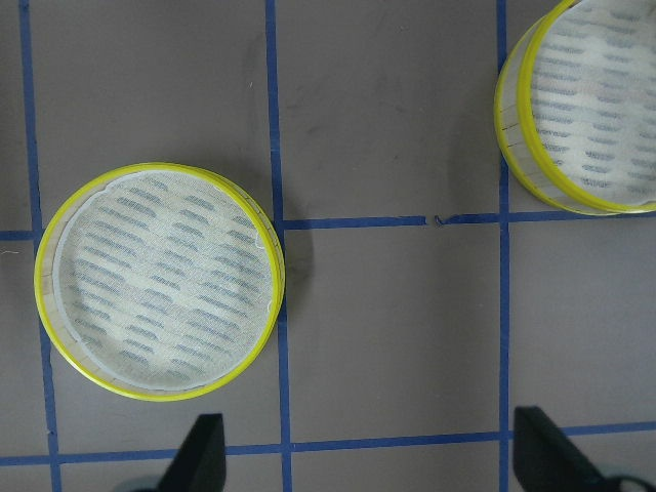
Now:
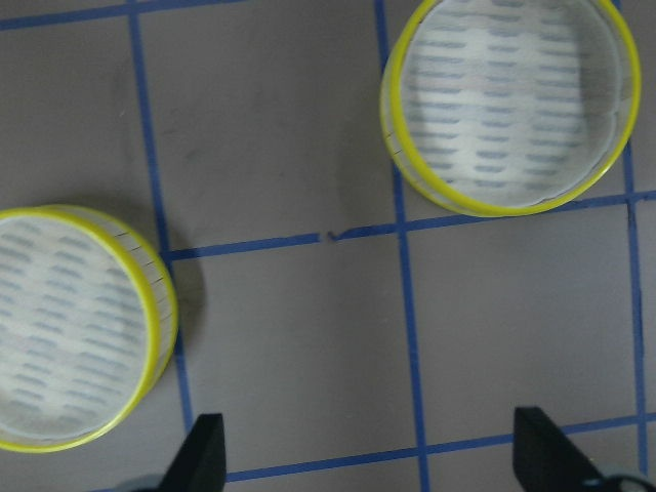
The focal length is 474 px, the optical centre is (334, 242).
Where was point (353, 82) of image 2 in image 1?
[472, 76]
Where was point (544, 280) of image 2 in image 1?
[634, 280]
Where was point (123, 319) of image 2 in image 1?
[239, 280]
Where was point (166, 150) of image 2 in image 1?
[291, 123]
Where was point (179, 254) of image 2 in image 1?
[292, 224]
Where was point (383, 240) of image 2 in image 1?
[486, 228]
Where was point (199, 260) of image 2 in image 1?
[310, 232]
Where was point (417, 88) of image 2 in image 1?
[537, 87]
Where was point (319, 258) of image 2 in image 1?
[424, 240]
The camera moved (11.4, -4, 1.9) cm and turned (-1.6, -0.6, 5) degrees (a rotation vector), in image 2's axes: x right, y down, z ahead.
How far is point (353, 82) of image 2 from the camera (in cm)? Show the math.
Same point in image 1: (472, 76)
Lens distortion: small
Corrected for the turn = (472, 76) rotated by (1.6, 0.6, -5) degrees = (463, 49)
Parallax in x = 463 - 353 = 110 px
Pixels from centre = 463 - 334 = 129 px
Depth = (focal length * move right - pixels from centre * move ahead) / parallax = (474 * 11.4 - 129 * 1.9) / 110 = (5403.6 - 245.1) / 110 = 5158.5 / 110 = 46.9 cm
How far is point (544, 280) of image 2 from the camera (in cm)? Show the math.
Same point in image 1: (634, 280)
Lens distortion: small
Corrected for the turn = (634, 280) rotated by (1.6, 0.6, -5) degrees = (642, 240)
Parallax in x = 642 - 544 = 98 px
Pixels from centre = 642 - 334 = 308 px
Depth = (focal length * move right - pixels from centre * move ahead) / parallax = (474 * 11.4 - 308 * 1.9) / 98 = (5403.6 - 585.2) / 98 = 4818.4 / 98 = 49.2 cm
